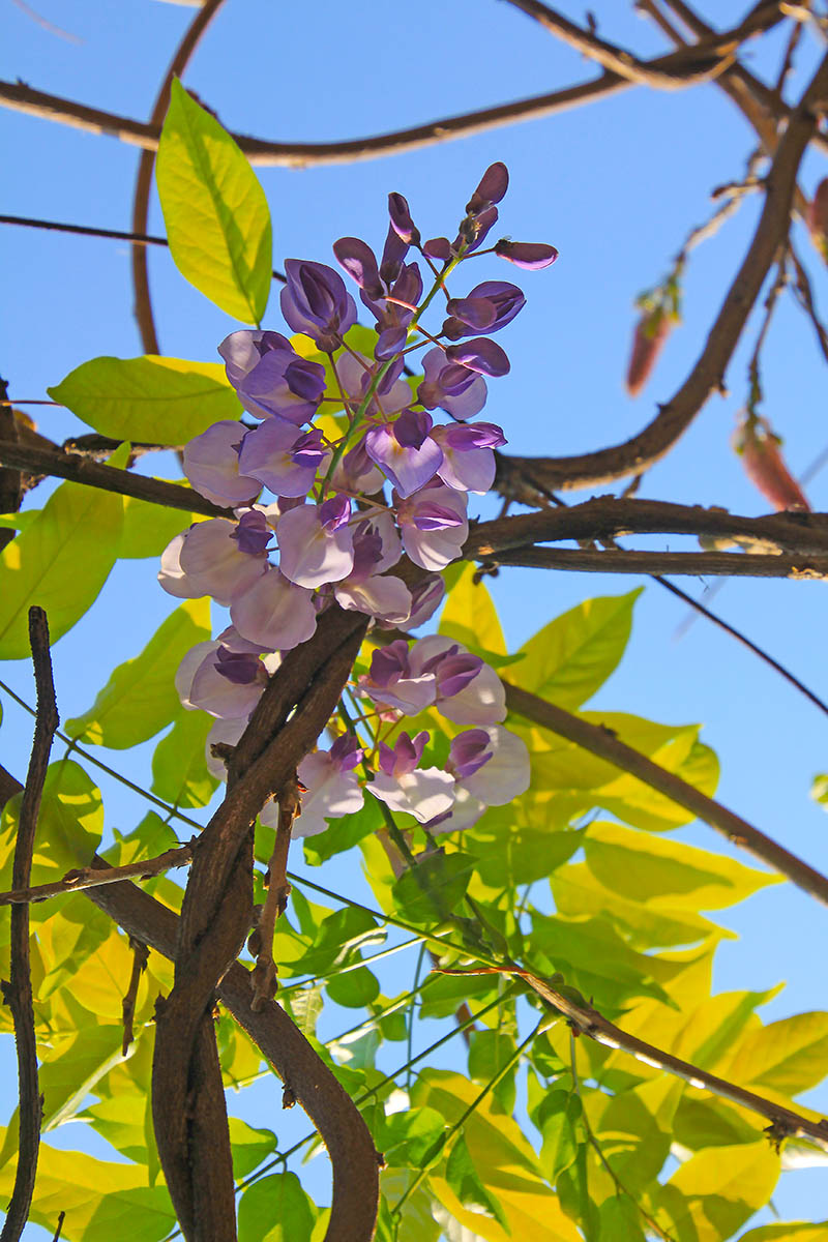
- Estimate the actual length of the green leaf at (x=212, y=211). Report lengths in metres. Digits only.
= 0.063
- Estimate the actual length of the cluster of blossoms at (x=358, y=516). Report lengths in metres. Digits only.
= 0.143
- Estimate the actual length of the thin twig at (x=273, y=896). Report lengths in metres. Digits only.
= 0.051
